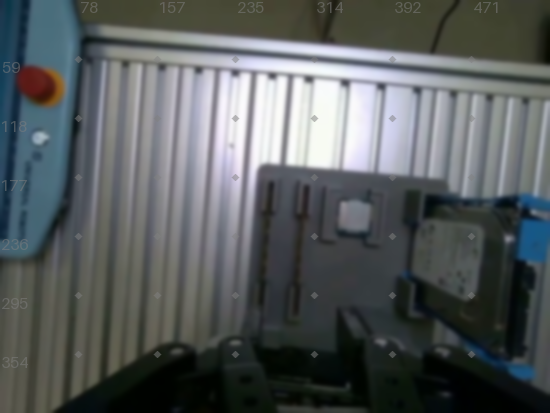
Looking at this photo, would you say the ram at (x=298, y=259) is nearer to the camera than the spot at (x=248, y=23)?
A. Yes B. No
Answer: A
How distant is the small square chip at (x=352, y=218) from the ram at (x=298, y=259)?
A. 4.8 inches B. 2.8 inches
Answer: B
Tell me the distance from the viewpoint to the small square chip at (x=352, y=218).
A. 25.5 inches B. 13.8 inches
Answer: B
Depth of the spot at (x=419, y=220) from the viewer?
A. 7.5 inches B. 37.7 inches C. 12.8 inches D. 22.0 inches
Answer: C
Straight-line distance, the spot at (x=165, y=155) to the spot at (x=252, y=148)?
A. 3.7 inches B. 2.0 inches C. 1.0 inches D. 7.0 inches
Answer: A
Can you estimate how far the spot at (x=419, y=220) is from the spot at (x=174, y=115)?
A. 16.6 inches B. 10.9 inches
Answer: B
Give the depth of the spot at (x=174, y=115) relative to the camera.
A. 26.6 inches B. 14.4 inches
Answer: B
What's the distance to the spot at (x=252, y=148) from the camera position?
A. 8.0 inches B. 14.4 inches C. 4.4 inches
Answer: B
